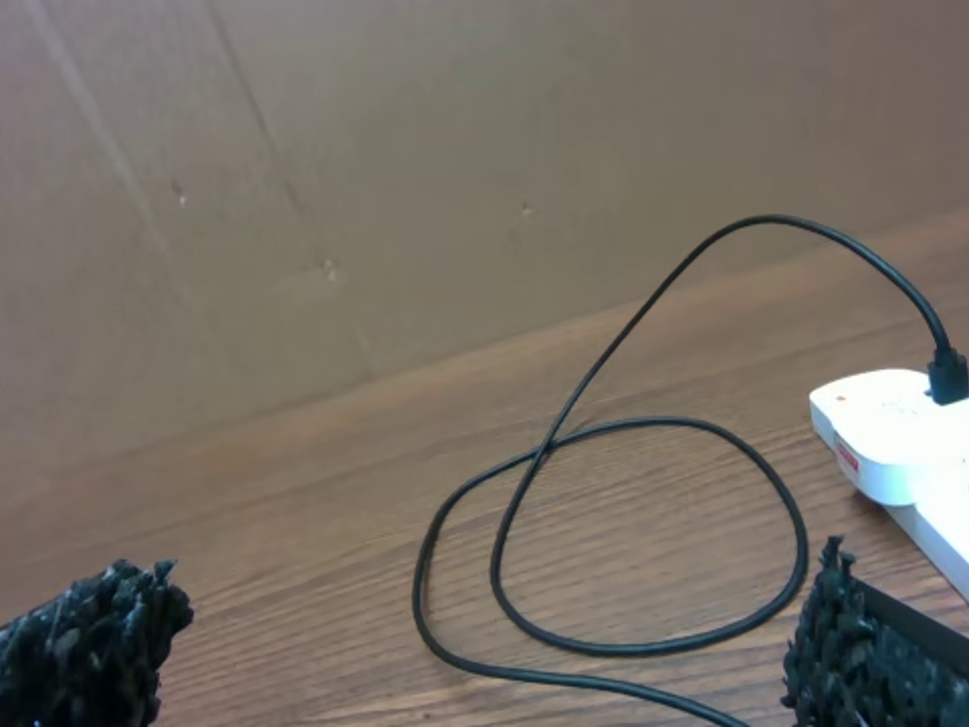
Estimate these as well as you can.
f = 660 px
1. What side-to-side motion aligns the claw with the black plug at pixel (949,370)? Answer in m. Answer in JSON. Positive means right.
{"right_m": 0.189}
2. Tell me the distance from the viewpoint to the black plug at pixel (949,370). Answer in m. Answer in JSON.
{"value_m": 0.268}
